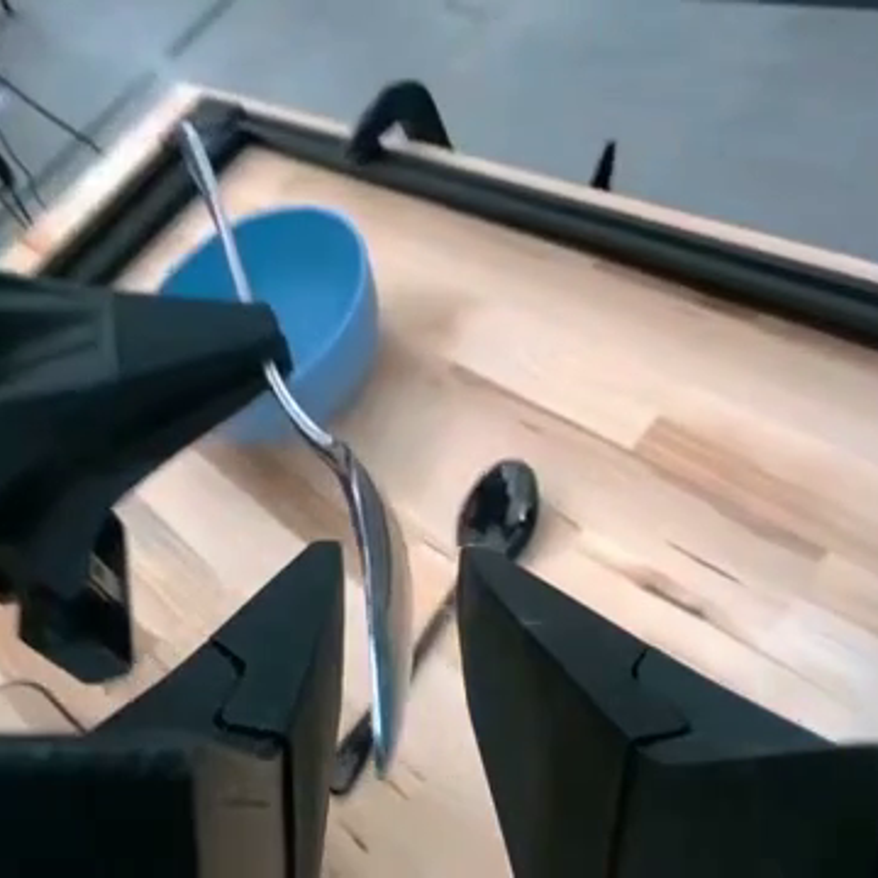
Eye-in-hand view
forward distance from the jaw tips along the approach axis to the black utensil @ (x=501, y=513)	23.5 centimetres
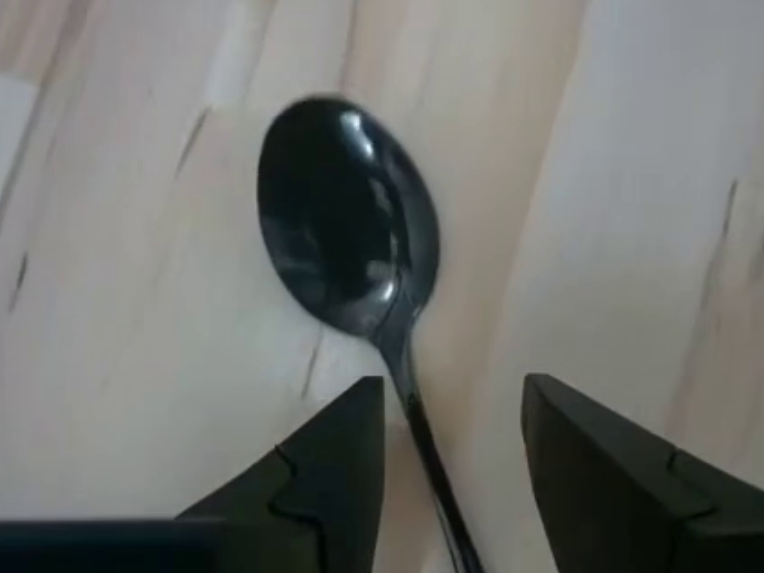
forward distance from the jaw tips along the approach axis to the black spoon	3.4 centimetres
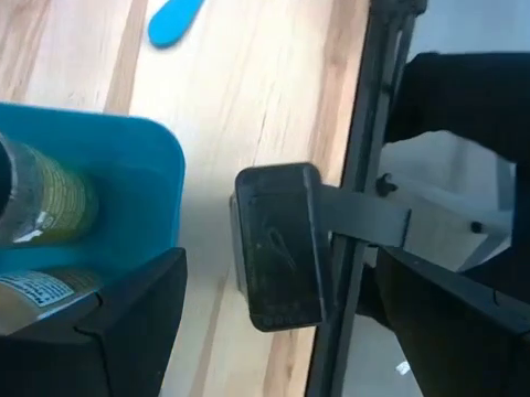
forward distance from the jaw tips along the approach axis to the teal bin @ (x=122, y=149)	7.3 centimetres
